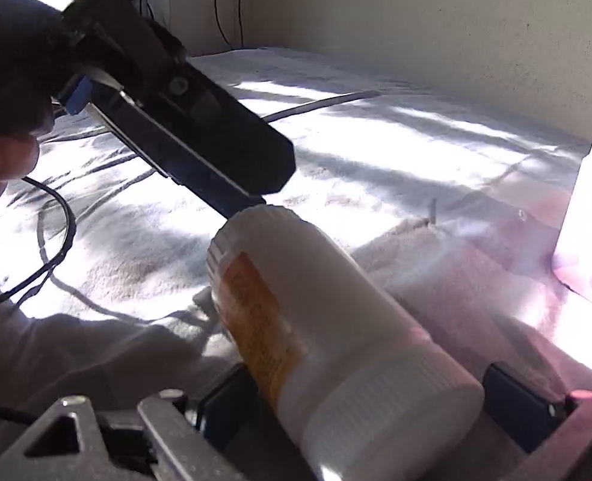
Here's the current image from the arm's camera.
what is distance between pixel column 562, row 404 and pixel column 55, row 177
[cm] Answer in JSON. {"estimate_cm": 36.2}
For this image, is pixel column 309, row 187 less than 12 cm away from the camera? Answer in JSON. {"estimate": false}
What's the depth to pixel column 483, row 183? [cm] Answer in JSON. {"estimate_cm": 28.5}
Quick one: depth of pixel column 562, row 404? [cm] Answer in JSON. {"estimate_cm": 8.7}
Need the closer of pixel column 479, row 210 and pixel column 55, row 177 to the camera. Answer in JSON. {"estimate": "pixel column 479, row 210"}
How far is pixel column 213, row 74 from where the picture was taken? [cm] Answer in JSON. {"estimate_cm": 58.8}
